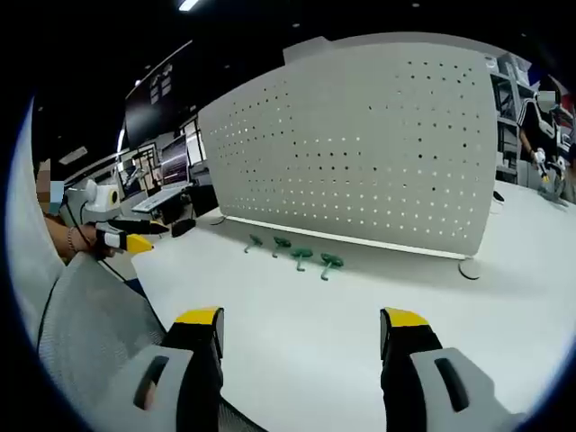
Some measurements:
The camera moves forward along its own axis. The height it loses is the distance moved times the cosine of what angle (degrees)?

67°.

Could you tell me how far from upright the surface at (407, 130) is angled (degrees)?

0°.

